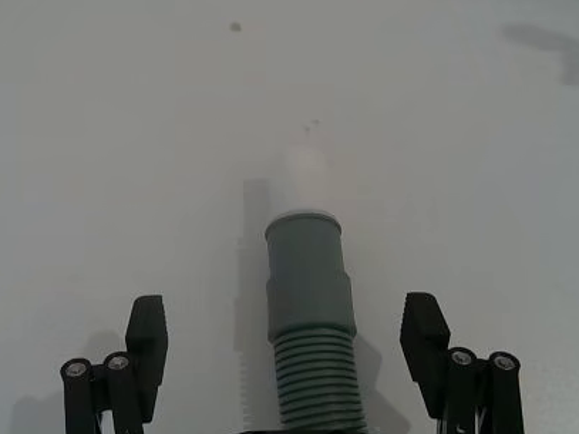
Q: Check whether the distance from the camera to point 134,409 is below 300 mm. Write 1 for yes and 0 for no.
A: 1
Q: Can you tell me whether point 546,54 or point 572,279 is closer to the camera?
A: point 572,279
Q: Let me know the depth of point 81,123.
A: 234 mm
